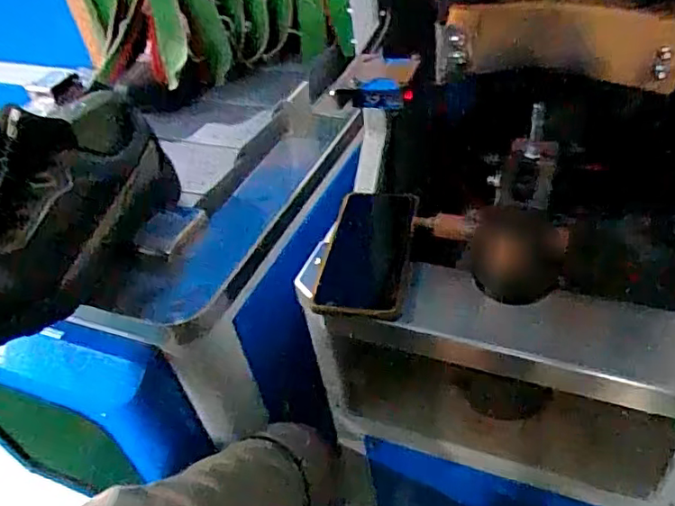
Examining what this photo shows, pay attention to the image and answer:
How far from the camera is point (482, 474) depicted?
648 millimetres

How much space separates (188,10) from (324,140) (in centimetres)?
38.3

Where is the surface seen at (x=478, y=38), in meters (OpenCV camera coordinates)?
(0.126, -0.193, 0.503)

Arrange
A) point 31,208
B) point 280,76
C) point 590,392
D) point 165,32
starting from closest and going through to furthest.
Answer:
point 590,392, point 31,208, point 165,32, point 280,76

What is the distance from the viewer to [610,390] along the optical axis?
0.423 meters

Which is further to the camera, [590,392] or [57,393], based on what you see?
[57,393]

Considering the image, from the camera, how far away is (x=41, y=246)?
0.612 m

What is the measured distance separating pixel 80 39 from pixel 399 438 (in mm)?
923

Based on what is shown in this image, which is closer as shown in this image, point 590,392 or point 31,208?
point 590,392

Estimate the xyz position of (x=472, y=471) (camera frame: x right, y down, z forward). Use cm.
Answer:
(15.7, 25.4, 65.2)

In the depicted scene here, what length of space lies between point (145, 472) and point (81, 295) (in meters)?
0.260

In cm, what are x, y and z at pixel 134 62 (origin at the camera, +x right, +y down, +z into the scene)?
(-37.0, -34.9, 106.5)

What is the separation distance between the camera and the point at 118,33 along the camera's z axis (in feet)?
3.452

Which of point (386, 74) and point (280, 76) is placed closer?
point (386, 74)

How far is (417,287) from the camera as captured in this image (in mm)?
511

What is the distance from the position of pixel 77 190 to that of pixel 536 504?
0.622 meters

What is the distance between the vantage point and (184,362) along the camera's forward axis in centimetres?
65.2

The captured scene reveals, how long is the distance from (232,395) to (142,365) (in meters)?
0.107

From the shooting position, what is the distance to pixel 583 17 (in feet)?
1.516

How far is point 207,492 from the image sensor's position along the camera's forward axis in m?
0.620

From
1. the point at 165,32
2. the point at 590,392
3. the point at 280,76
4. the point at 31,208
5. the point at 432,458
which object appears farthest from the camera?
the point at 280,76

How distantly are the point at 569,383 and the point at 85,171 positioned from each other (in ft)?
1.727

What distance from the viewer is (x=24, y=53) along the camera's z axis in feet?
3.746
